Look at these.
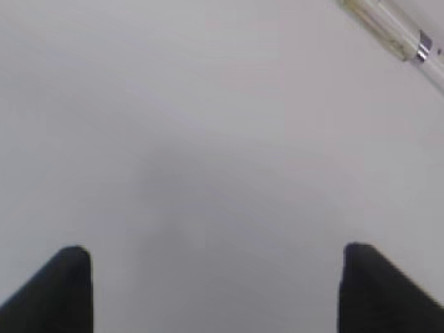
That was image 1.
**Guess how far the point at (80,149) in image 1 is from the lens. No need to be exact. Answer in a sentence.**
The distance from the camera to the point at (80,149) in image 1 is 26 cm.

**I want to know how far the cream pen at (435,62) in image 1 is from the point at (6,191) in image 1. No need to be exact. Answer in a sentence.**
The Euclidean distance from the cream pen at (435,62) in image 1 to the point at (6,191) in image 1 measures 19 cm.

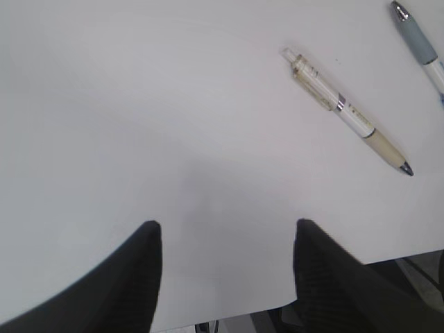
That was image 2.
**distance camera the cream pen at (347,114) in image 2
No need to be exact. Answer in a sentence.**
Relative to the camera, the cream pen at (347,114) in image 2 sits at a depth of 27 cm.

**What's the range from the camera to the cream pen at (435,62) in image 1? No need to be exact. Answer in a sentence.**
The z-distance from the camera to the cream pen at (435,62) in image 1 is 27 cm.

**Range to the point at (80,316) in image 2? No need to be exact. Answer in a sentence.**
The point at (80,316) in image 2 is at a depth of 7 cm.

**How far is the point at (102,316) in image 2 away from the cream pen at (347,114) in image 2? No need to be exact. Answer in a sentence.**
In the real scene, the point at (102,316) in image 2 and the cream pen at (347,114) in image 2 are separated by 25 cm, point to point.

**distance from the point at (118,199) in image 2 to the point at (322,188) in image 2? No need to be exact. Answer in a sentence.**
The actual distance between the point at (118,199) in image 2 and the point at (322,188) in image 2 is close to 17 cm.

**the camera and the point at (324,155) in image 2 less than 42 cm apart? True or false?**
True

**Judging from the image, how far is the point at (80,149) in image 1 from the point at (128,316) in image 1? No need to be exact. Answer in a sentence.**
The point at (128,316) in image 1 lies at a distance from the point at (80,149) in image 1 of about 8 cm.

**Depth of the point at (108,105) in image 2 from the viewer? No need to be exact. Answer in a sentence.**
The distance from the camera to the point at (108,105) in image 2 is 25 cm.

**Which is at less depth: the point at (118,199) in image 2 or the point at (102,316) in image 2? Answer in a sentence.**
Of the point at (118,199) in image 2 and the point at (102,316) in image 2, the lower depth value goes to the point at (102,316) in image 2.

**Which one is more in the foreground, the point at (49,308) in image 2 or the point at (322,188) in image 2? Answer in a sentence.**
From the camera's viewpoint, the closer of the point at (49,308) in image 2 and the point at (322,188) in image 2 is the point at (49,308) in image 2.

